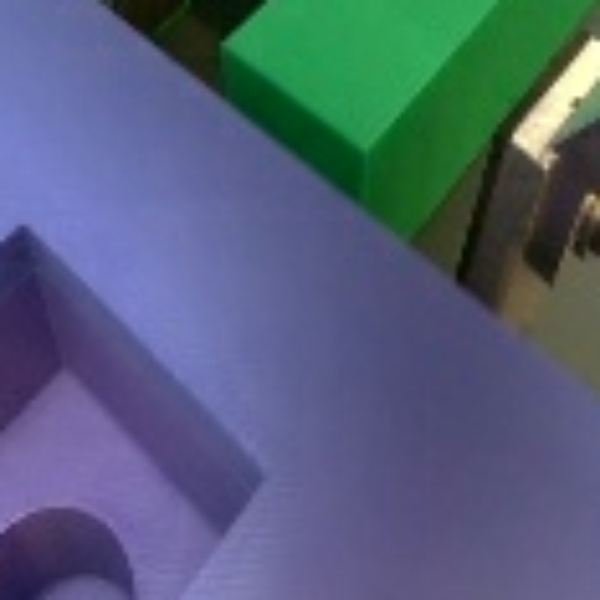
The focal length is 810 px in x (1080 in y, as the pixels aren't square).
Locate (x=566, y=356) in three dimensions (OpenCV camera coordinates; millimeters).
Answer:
(45, 7, 140)

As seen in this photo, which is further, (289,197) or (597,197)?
(597,197)

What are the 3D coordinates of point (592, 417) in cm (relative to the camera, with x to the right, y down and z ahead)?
(2.5, 0.8, 7.1)

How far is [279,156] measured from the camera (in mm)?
86

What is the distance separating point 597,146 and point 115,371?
0.205 ft

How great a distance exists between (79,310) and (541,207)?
0.205ft

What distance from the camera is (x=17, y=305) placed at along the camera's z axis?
0.086m

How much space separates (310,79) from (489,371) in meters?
0.065

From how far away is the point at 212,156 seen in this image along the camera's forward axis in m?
0.086

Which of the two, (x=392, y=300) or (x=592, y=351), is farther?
(x=592, y=351)

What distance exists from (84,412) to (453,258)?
3.11 inches

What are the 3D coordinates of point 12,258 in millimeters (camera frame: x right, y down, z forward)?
(-30, -3, 82)

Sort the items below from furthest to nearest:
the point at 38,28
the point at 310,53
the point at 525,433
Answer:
the point at 310,53 → the point at 38,28 → the point at 525,433

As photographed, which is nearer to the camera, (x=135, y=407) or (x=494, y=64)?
(x=135, y=407)

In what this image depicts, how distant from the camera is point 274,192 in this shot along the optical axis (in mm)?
84

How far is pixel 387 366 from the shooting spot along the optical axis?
74 mm

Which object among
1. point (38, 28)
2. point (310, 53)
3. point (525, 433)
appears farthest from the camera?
point (310, 53)

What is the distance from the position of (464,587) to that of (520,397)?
1.5cm

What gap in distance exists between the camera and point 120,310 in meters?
0.077

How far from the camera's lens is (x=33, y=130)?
3.46 inches

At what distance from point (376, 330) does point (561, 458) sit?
18 millimetres

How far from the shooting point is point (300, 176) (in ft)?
0.277

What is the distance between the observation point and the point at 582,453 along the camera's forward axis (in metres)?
0.070
